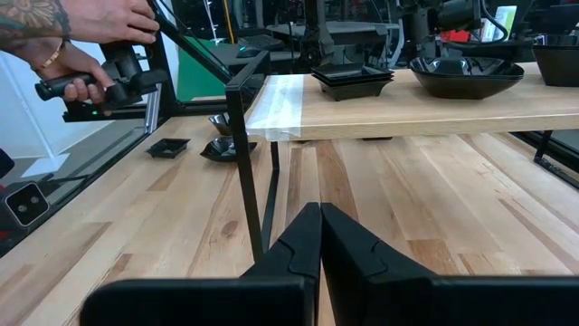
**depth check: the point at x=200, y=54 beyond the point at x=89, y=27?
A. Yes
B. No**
A

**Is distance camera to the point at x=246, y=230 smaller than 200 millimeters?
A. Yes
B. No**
B

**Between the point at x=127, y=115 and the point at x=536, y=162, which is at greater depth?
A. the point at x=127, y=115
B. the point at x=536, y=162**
A

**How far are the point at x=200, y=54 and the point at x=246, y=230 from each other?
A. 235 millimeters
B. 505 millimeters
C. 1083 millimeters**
B

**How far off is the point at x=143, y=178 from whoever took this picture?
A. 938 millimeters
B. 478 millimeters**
B

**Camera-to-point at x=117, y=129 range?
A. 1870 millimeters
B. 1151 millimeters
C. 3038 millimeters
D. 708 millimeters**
D

